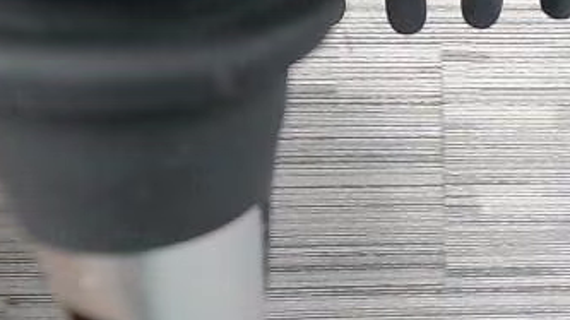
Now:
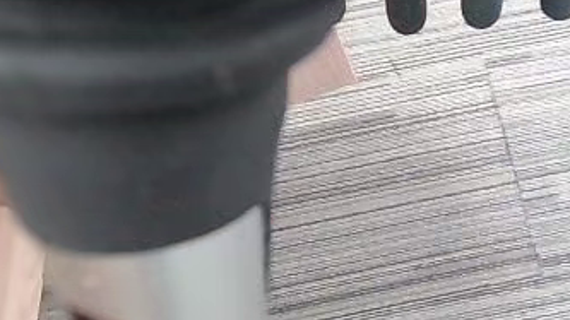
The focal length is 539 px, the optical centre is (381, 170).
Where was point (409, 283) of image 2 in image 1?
[311, 269]
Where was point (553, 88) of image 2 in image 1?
[504, 95]
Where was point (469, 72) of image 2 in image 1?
[423, 61]
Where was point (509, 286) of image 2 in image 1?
[409, 290]
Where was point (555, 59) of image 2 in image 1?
[513, 65]
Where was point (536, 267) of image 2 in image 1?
[441, 276]
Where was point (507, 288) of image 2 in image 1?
[407, 292]
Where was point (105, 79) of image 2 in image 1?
on the gripper
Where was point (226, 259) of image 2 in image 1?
on the gripper
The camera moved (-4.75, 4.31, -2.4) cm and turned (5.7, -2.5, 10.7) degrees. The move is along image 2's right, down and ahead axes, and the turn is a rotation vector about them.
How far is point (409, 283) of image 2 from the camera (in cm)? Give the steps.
Same point in image 1: (311, 269)
Lens distortion: small
Corrected for the turn = (311, 269) rotated by (-5.7, 2.5, -10.7) degrees = (358, 334)
Shift in x = 358 - 409 = -51 px
Pixels from centre = 358 - 381 = -23 px
Depth = (focal length * move right - pixels from centre * move ahead) / shift = (539 * (-4.75) - (-23) * (-2.4)) / (-51) = (-2560.25 - 55.2) / (-51) = -2615.45 / (-51) = 51.3 cm
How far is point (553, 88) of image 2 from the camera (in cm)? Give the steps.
Same point in image 1: (504, 95)
Lens distortion: small
Corrected for the turn = (504, 95) rotated by (-5.7, 2.5, -10.7) degrees = (516, 125)
Shift in x = 516 - 553 = -37 px
Pixels from centre = 516 - 381 = 135 px
Depth = (focal length * move right - pixels from centre * move ahead) / shift = (539 * (-4.75) - 135 * (-2.4)) / (-37) = (-2560.25 - (-324)) / (-37) = -2236.25 / (-37) = 60.4 cm
